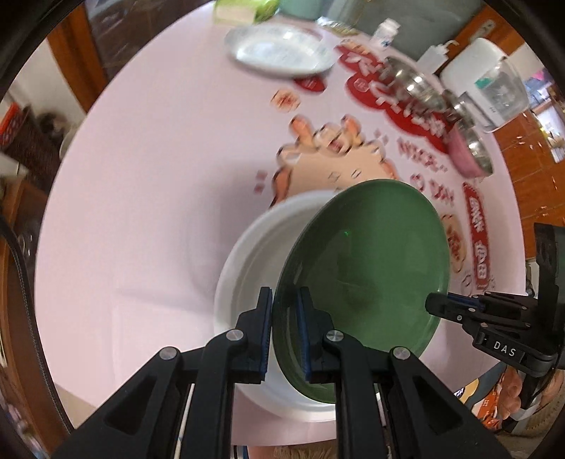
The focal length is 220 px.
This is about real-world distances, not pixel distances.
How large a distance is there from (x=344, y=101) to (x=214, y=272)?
0.287m

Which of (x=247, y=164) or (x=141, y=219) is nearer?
(x=141, y=219)

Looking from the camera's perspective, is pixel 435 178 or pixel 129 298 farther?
pixel 435 178

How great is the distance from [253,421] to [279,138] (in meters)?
0.298

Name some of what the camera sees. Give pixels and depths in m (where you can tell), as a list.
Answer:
- white plate (247, 268): 0.169 m
- pink bowl (466, 155)

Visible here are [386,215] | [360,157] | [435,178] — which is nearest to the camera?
[386,215]

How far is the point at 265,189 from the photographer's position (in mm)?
206

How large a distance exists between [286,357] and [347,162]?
0.213 meters

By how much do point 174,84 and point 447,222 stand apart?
0.444 m

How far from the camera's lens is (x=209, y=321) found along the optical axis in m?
0.172

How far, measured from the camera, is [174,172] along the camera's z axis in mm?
189

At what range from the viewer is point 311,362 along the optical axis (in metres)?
0.068

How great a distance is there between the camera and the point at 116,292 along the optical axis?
0.155 meters

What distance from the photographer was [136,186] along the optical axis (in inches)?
7.00

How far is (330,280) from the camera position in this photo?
138 millimetres

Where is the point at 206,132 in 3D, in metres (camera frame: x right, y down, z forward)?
(-0.080, -0.116, 0.205)

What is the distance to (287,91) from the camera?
0.791ft

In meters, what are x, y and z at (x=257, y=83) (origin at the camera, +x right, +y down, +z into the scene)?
(-0.031, -0.209, 0.235)
